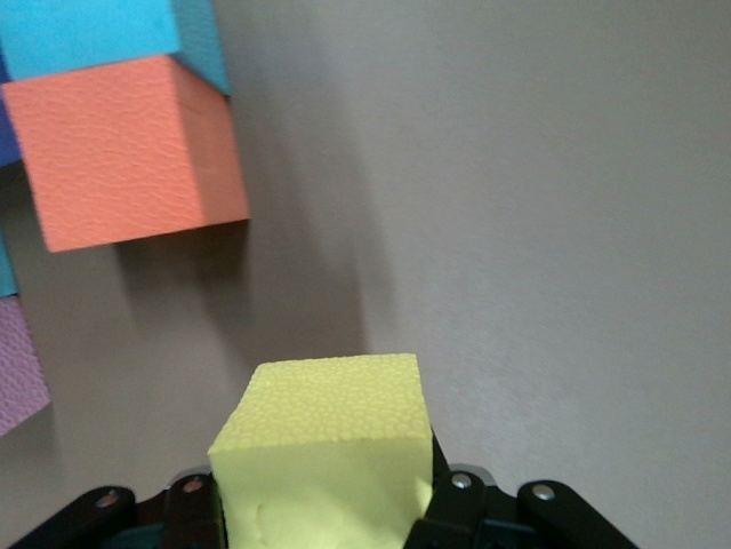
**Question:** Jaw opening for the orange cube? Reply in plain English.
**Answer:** In reality, the orange cube is 0.081 metres wide.

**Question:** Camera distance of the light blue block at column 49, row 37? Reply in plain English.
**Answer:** From where the picture was taken, the light blue block at column 49, row 37 is about 0.150 metres away.

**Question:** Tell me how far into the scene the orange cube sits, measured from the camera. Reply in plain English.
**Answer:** Seen from the camera, the orange cube lies at a depth of 0.153 metres.

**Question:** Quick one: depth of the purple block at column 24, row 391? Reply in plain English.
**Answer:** The purple block at column 24, row 391 appears at a camera distance of 0.216 metres.

